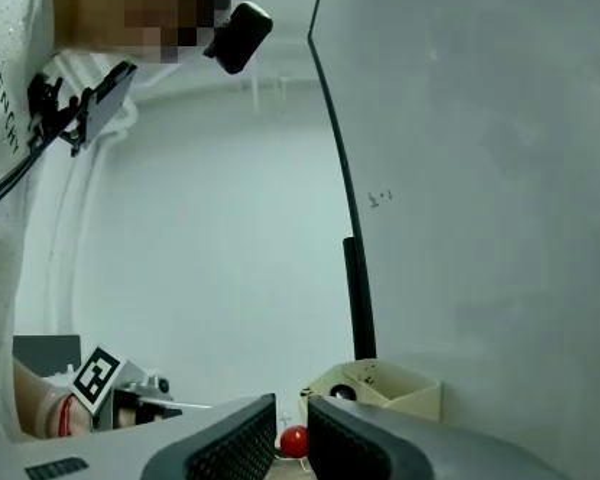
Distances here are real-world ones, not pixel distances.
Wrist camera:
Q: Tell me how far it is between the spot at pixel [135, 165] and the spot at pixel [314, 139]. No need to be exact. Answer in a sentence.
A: I get 1.7 meters.
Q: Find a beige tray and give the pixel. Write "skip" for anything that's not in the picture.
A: [379, 379]
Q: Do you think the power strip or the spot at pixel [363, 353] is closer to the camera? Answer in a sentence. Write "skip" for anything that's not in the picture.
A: skip
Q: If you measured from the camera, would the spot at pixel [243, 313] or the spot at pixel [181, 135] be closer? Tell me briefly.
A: Going with the spot at pixel [243, 313].
